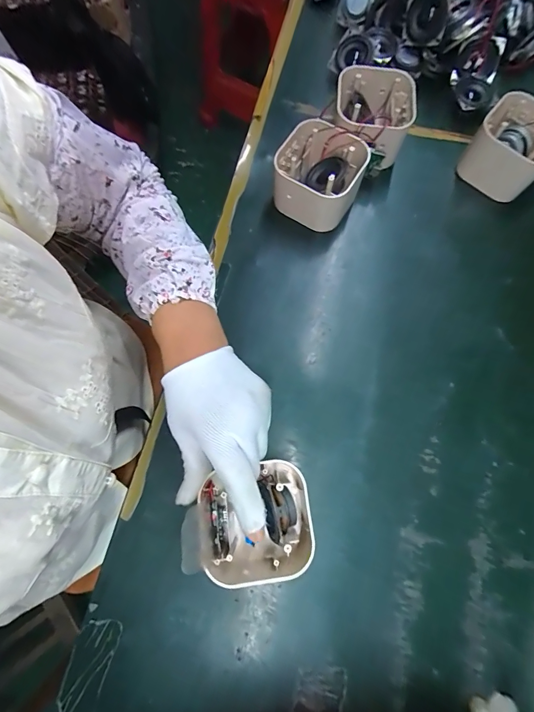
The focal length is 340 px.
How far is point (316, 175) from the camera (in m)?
0.364
